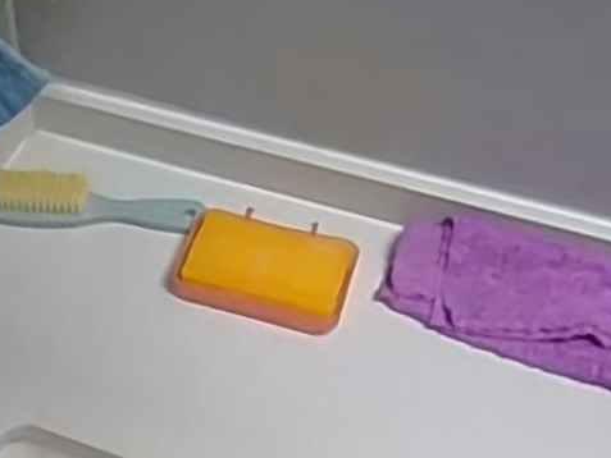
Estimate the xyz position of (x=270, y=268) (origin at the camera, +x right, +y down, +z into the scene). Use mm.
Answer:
(-25, 26, 666)

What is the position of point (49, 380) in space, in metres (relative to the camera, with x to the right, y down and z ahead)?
(-0.162, 0.096, 0.611)

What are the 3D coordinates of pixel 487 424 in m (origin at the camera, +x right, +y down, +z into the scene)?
(0.109, 0.122, 0.645)

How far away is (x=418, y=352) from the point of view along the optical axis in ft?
2.193

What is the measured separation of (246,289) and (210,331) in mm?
37

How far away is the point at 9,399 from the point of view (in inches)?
23.42

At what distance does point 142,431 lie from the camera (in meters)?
0.604

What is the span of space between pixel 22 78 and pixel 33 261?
285 millimetres

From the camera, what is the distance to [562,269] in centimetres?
69.7

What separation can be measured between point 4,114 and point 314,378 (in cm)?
30.7

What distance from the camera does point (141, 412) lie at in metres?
0.612

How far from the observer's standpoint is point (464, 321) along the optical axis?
676mm

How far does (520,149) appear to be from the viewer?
0.707 metres

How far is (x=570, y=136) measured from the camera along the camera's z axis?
69.6 cm

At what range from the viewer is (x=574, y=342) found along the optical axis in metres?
0.667
